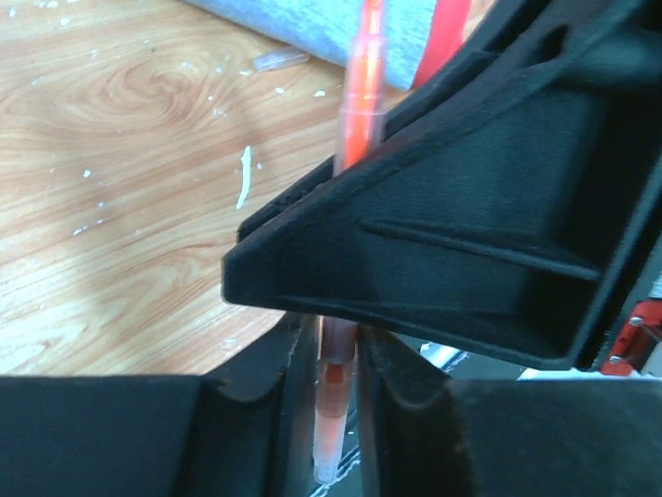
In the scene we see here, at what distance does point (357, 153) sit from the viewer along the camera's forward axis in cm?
9.4

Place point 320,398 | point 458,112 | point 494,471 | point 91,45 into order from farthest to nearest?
point 91,45 → point 320,398 → point 458,112 → point 494,471

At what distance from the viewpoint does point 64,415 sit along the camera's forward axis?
1.30 inches

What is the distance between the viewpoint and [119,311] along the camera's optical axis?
7.56 inches

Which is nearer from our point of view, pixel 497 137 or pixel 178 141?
pixel 497 137

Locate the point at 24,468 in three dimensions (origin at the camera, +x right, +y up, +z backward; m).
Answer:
(-0.022, -0.016, -0.031)

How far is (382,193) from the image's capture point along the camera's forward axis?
0.287ft

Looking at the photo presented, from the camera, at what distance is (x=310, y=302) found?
0.324 ft

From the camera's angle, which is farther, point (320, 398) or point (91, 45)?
point (91, 45)

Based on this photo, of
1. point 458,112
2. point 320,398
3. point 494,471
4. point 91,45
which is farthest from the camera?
point 91,45

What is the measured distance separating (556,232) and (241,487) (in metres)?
0.08

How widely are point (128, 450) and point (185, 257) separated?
0.18 meters

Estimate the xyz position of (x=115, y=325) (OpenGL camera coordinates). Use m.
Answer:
(-0.097, -0.035, -0.191)

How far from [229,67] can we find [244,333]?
140mm

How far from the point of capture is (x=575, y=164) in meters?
0.09

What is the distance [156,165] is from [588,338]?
18.8cm

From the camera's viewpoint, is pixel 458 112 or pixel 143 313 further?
pixel 143 313

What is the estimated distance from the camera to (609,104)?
0.258ft

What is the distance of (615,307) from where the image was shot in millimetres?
85

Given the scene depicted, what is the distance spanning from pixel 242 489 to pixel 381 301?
52 mm

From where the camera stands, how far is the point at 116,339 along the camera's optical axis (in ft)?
0.63

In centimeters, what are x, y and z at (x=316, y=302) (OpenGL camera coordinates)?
(-0.3, -1.2, -9.9)

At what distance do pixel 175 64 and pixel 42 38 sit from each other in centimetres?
5.4
